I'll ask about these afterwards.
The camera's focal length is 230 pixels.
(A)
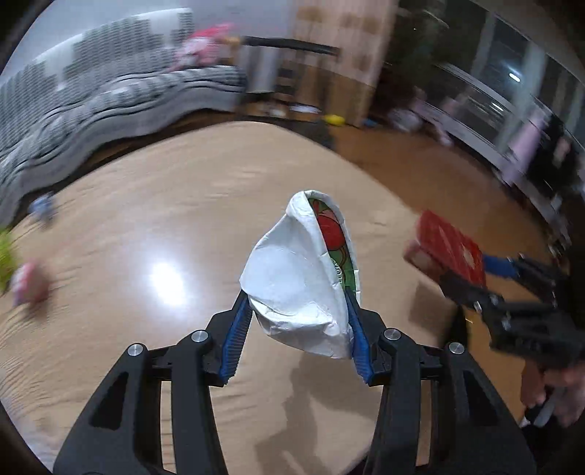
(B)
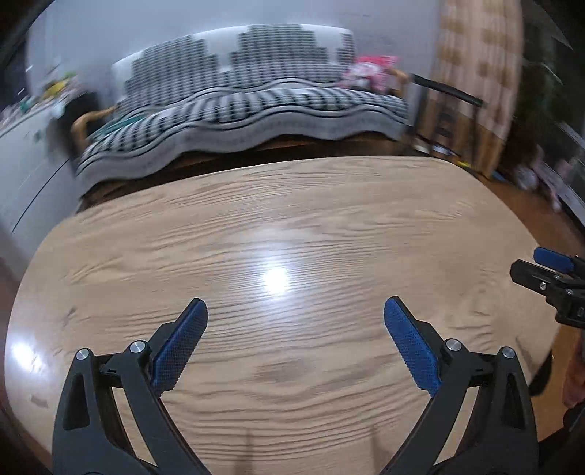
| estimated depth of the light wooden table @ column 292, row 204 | 34.0 cm |
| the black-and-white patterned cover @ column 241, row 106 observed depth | 76.3 cm |
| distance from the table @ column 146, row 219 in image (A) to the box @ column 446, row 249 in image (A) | 31.2 cm |
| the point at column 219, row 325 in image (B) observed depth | 20.7 cm |
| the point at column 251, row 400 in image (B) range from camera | 15.5 cm |
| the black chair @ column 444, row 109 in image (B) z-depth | 79.3 cm |
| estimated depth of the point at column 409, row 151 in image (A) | 159.7 cm |
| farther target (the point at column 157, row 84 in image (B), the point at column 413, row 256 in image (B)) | the point at column 157, row 84 in image (B) |
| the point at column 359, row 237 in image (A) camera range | 25.9 cm |
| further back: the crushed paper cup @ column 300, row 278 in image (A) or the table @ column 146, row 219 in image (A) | the table |
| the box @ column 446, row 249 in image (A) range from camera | 14.8 cm |
